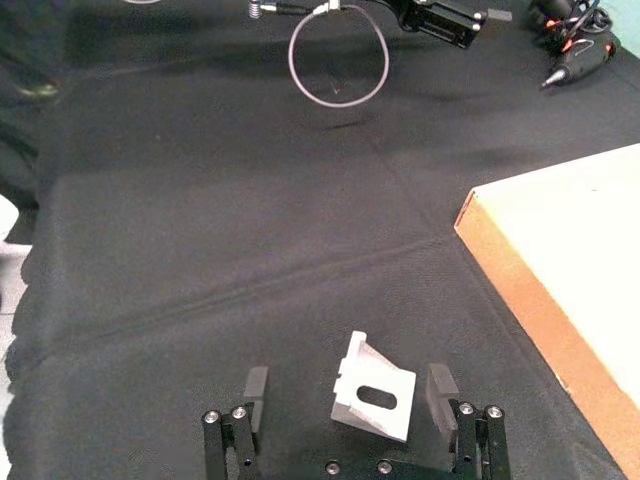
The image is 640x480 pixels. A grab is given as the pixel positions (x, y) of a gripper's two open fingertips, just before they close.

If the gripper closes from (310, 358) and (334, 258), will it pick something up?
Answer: No

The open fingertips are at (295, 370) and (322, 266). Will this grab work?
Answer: No

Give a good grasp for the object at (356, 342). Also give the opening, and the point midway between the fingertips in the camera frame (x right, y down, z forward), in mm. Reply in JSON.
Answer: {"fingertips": [[355, 467], [366, 321]], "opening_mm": 74, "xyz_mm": [22, 76, 203]}

